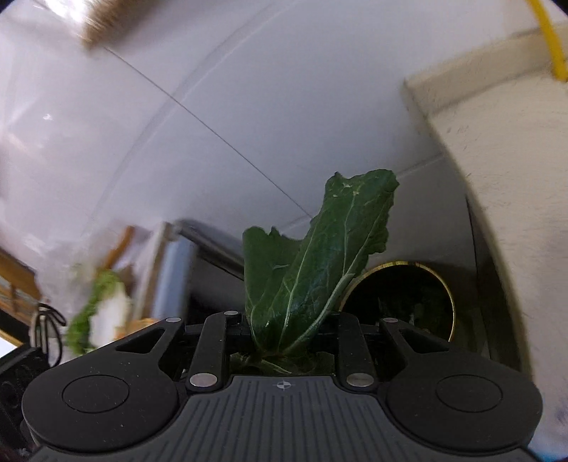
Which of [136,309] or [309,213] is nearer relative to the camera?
[136,309]

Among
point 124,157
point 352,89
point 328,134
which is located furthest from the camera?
point 124,157

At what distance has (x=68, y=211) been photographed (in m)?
0.412

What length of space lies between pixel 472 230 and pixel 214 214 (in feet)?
1.459

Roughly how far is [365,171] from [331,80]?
13.1 cm

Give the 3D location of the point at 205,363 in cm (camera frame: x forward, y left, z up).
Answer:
(6.2, 2.1, -3.1)

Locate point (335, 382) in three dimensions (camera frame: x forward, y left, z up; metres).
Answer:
(0.058, -0.012, -0.034)

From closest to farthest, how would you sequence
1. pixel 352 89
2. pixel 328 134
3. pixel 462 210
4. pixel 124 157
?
pixel 352 89 → pixel 328 134 → pixel 124 157 → pixel 462 210

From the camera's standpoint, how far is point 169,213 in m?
0.416

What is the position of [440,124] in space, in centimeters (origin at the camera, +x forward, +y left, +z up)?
(21.3, -15.3, 11.7)

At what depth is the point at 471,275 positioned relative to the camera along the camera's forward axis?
520 mm

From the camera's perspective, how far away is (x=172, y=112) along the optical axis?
0.266 m

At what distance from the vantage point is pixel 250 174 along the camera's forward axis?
34.3cm

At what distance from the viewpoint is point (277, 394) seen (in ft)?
0.176

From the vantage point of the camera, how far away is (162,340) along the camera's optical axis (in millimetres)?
72

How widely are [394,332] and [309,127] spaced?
0.257m

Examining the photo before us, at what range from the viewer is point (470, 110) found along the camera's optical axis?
7.61 inches

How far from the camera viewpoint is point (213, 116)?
0.273m

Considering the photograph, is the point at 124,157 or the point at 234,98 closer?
the point at 234,98

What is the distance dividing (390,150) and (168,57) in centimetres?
27.6

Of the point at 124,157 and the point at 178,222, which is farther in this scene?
the point at 178,222

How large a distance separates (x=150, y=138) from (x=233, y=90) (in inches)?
5.23

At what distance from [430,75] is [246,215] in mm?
319
